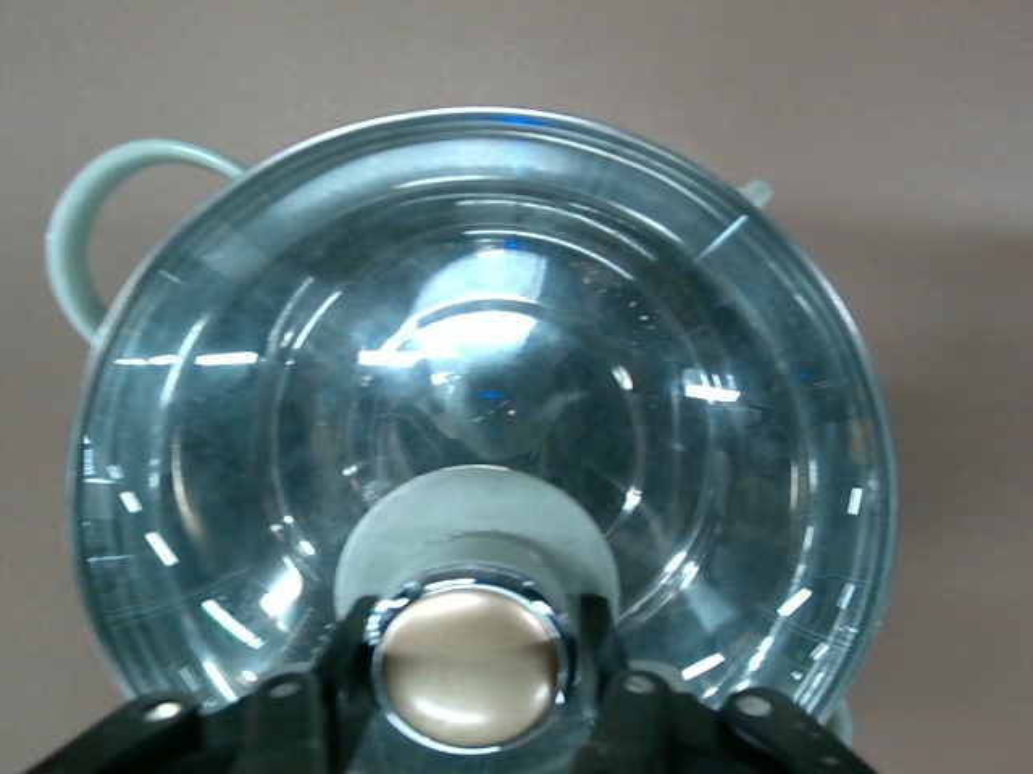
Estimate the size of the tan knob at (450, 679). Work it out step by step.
Actual size: about 3.8 cm
Edges: (395, 716), (543, 618)
Apparent size = sqrt((543 - 395)^2 + (716 - 618)^2) = 178 px
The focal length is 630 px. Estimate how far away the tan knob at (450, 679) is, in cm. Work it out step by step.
Distance = focal length * actual size / apparent size = 630 * 3.8 / 178 = 13.4 cm
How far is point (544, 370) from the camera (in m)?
0.210
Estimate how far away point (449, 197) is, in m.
0.176
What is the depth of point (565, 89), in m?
0.290
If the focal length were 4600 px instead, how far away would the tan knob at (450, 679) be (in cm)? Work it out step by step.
Distance = focal length * actual size / apparent size = 4600 * 3.8 / 178 = 98.2 cm
